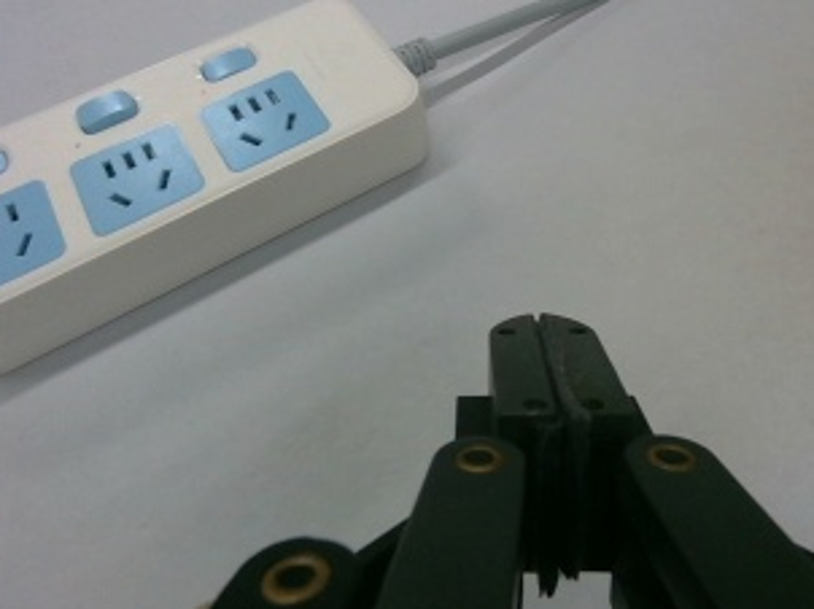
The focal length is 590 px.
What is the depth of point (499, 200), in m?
0.21
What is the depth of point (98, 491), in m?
0.16
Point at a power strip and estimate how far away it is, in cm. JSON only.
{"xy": [122, 173], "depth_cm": 17.8}
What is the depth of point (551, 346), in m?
0.11
